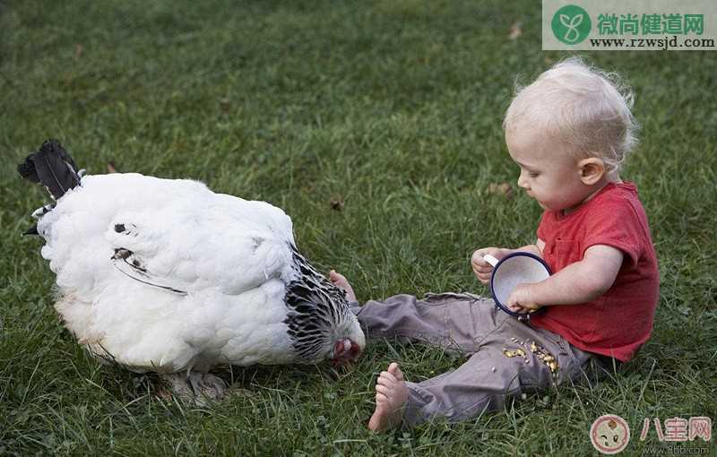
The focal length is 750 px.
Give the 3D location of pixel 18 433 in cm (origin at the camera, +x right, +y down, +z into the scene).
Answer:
(-116, 70, 255)

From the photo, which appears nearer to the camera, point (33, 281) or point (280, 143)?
point (33, 281)

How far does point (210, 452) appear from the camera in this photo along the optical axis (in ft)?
7.83

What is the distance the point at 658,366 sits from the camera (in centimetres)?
277

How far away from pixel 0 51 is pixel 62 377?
4.01 metres

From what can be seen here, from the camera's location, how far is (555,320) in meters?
2.71

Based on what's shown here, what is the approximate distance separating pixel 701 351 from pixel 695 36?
11.4 ft

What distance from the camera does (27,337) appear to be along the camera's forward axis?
9.58 feet

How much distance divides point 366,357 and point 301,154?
1927mm

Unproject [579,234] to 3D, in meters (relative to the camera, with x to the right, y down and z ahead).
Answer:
(0.76, 0.02, 2.58)

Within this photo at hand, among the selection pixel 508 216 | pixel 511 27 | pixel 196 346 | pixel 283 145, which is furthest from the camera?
pixel 511 27

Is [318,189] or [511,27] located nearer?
[318,189]

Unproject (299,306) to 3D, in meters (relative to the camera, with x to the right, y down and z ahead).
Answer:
(-0.21, 0.28, 2.68)

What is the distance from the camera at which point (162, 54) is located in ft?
20.5

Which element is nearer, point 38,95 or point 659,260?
point 659,260

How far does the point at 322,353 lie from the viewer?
9.11 feet

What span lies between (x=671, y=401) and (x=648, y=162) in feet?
6.69

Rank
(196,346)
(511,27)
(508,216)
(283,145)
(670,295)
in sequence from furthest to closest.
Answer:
(511,27), (283,145), (508,216), (670,295), (196,346)

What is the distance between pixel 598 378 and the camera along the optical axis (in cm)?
272

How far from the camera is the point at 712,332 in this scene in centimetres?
294

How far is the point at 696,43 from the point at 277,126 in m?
3.16

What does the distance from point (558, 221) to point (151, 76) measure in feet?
13.4

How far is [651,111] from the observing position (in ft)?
16.1
